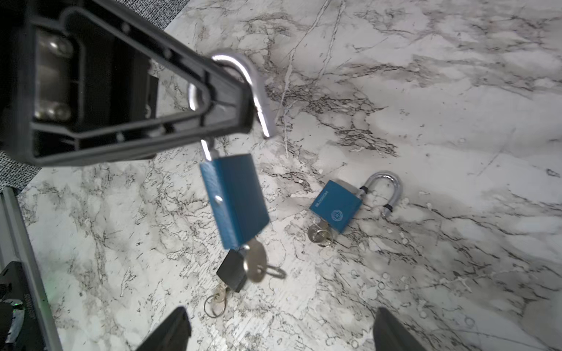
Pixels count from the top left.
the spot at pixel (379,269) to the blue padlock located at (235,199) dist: 16.0cm
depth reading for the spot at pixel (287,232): 24.7cm
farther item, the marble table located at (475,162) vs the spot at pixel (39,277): the spot at pixel (39,277)
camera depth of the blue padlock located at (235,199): 9.9cm
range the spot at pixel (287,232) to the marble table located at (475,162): 17.8cm
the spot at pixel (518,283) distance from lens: 17.0cm
